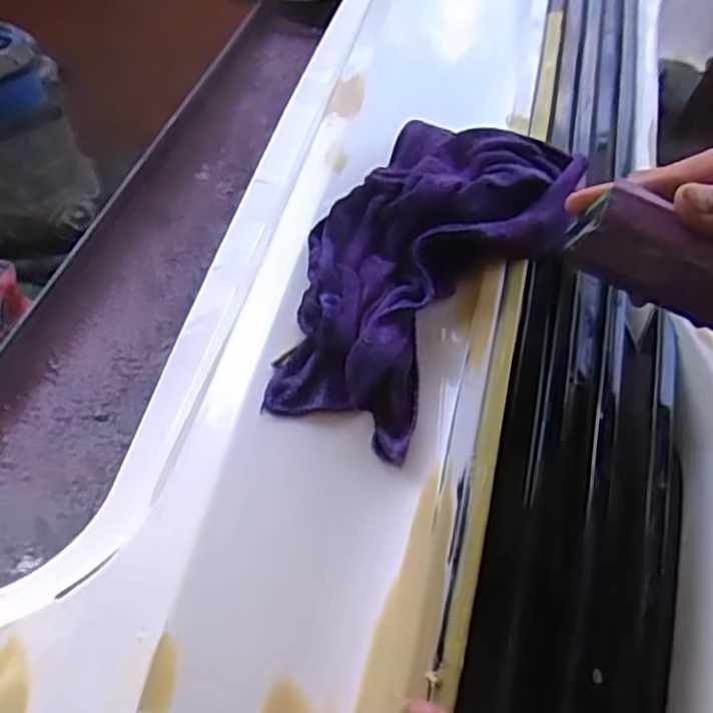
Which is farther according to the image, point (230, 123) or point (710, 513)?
point (230, 123)

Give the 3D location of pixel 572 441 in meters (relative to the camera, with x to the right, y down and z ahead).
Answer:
(0.131, 0.052, 0.440)

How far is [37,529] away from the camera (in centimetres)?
55.0

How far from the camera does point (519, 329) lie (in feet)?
1.52

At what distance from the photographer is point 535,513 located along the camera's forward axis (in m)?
0.43

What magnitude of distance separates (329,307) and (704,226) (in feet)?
0.67

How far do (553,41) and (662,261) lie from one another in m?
0.37

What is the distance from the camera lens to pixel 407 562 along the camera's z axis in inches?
15.44

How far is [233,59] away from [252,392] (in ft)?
2.22

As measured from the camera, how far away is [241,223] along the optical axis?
602mm

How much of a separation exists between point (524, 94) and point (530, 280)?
0.68 meters

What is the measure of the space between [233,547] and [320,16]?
2.738 feet

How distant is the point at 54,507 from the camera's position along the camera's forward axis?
0.56 meters

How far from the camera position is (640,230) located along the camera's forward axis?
1.094 ft

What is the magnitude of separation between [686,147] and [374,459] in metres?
2.01

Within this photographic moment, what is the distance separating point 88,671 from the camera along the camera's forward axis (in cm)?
37.5

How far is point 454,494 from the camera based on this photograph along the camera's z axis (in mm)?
403

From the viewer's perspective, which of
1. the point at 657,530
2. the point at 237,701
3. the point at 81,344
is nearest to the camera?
the point at 237,701

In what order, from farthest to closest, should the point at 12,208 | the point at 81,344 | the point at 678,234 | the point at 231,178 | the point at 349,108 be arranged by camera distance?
the point at 12,208 → the point at 231,178 → the point at 81,344 → the point at 349,108 → the point at 678,234

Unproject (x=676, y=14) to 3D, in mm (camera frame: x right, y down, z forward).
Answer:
(330, -353, 746)

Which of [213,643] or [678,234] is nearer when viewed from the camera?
[678,234]

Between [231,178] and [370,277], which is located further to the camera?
[231,178]

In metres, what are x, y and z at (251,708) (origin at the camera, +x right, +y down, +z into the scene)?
(-0.053, 0.178, 0.366)
